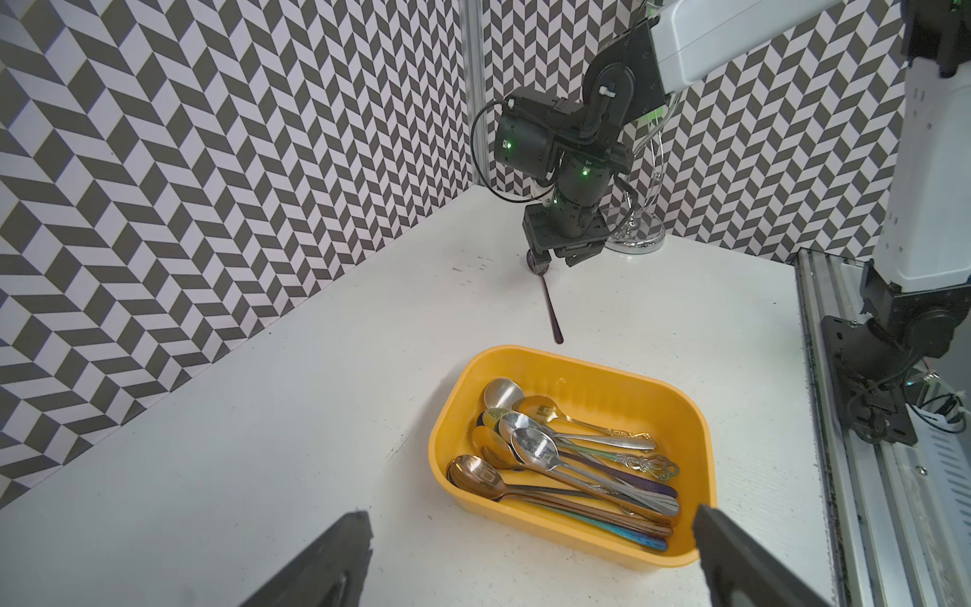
<question>does the storage box at (608,397) fall within 70 cm of gripper tips
(Y/N)</question>
<answer>Y.</answer>
<question>does the spoon at (554,321) fall within 17 cm of gripper tips
(Y/N)</question>
<answer>N.</answer>
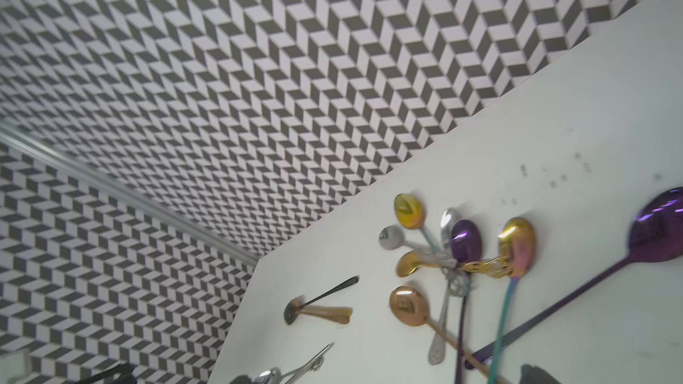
<question>does the dark purple spoon at (675,223) fall within 10 cm of gripper tips
(Y/N)</question>
<answer>N.</answer>
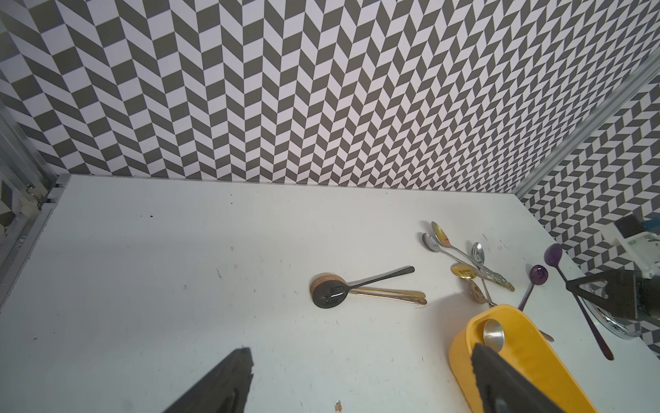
<question>does the silver spoon at (493,331) fall within 26 cm of gripper tips
(Y/N)</question>
<answer>N.</answer>
